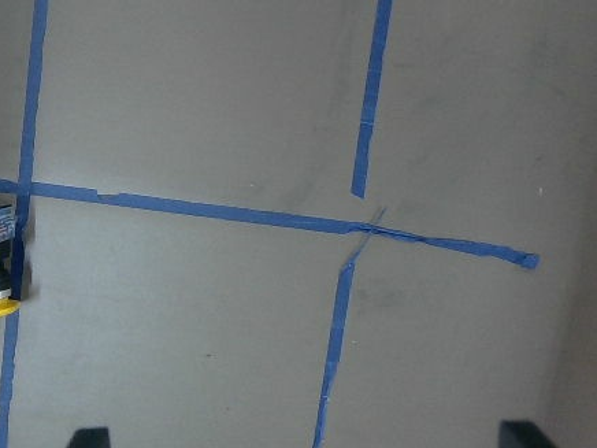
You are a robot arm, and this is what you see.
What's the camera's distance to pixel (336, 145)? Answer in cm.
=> Maybe 45.9 cm.
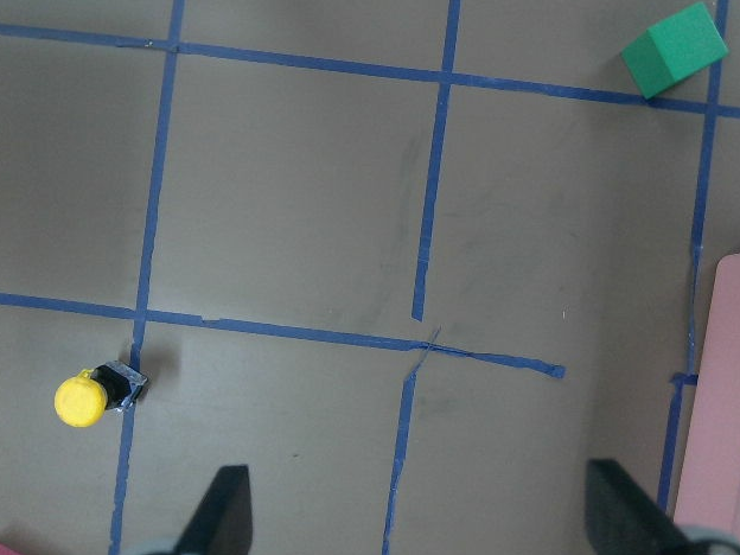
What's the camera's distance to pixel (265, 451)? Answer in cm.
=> Maybe 48.8 cm.
